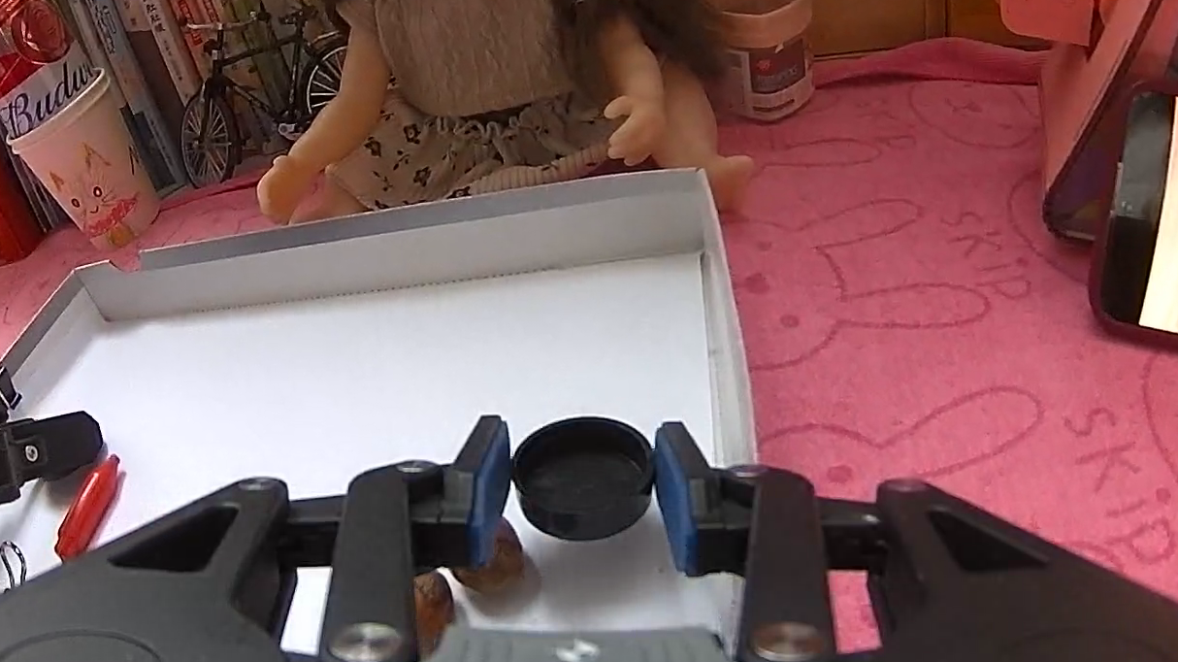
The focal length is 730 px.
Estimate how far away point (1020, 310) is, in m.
0.204
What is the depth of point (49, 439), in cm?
19.9
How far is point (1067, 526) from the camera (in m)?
0.143
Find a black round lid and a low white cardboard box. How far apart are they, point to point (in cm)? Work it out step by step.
Black round lid: pixel (580, 474), depth ≈ 15.0 cm
Low white cardboard box: pixel (327, 350), depth ≈ 25.8 cm
Gap in the image plane ≈ 9.5 cm
Depth gap = 25.8 − 15.0 = 10.8 cm
Straight-line distance = √(gap in the image plane² + depth gap²) = √(9.5² + 10.8²) = 14.4 cm
